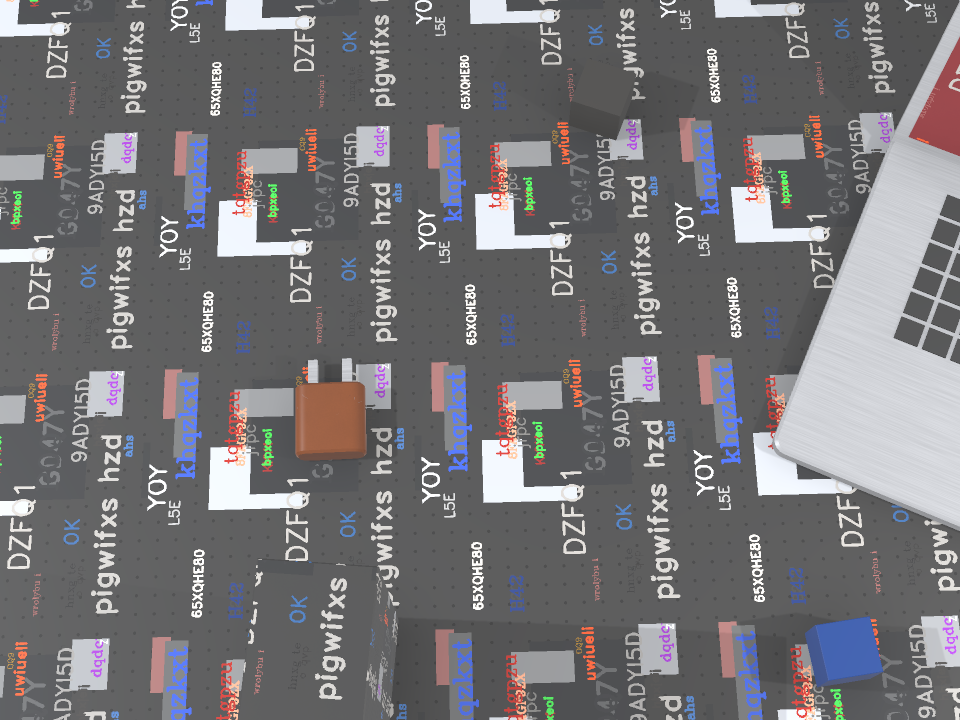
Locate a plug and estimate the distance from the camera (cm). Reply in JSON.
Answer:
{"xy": [330, 416], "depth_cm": 94.0}

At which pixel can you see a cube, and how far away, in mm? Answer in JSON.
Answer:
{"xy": [601, 99], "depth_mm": 997}

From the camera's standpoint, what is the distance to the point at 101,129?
3.383ft

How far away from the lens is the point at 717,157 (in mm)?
1020

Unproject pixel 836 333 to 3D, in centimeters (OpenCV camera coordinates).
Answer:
(23.1, -1.7, 96.5)

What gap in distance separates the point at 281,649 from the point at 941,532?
1.420 ft

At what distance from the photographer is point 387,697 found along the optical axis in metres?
0.869

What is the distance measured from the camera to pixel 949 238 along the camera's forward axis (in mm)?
985

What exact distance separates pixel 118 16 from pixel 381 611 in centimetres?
50.7

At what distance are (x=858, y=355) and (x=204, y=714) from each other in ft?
1.533

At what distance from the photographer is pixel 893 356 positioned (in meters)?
0.959

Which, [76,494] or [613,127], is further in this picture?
[613,127]

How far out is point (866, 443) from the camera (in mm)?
940

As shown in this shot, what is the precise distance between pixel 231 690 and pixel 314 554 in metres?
0.096

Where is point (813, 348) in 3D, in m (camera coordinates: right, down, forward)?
(0.215, -0.007, 0.961)

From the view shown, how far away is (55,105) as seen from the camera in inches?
40.85

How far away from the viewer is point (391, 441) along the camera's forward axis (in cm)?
95.6
